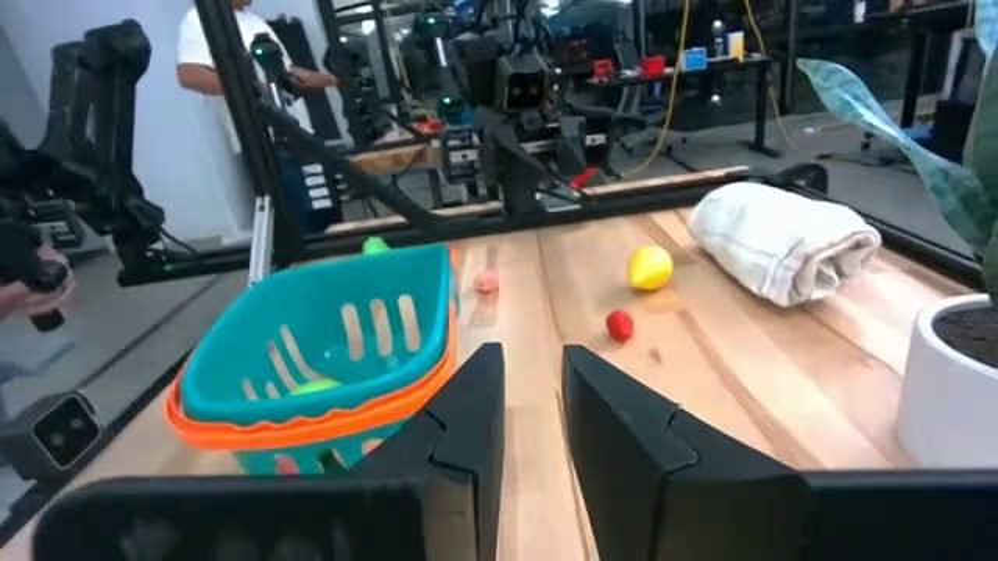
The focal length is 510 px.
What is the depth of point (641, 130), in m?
4.750
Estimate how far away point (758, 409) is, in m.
0.339
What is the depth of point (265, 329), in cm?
41.1
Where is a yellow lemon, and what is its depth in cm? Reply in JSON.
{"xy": [649, 267], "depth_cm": 50.2}
